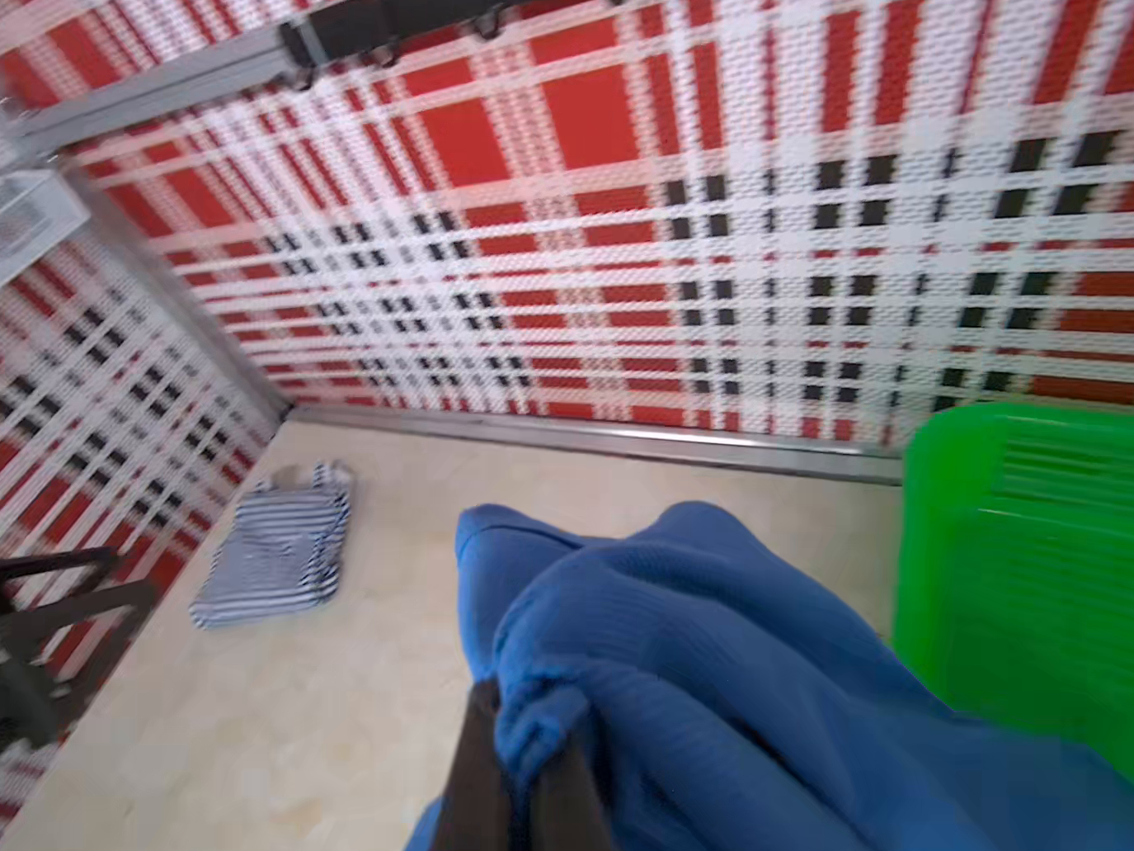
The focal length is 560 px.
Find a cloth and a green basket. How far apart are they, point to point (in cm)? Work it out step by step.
Cloth: at (278, 559), depth ~ 67.3 cm
Green basket: at (1097, 593), depth ~ 41.2 cm
Difference in the image plane ~ 72.3 cm
Depth difference = 67.3 - 41.2 = 26.1 cm
Straight-line distance = sqrt(difference in the image plane**2 + depth difference**2) = sqrt(72.3**2 + 26.1**2) = 76.9 cm
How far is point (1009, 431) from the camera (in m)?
0.425
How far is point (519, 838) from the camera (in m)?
0.068
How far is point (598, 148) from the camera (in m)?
0.446
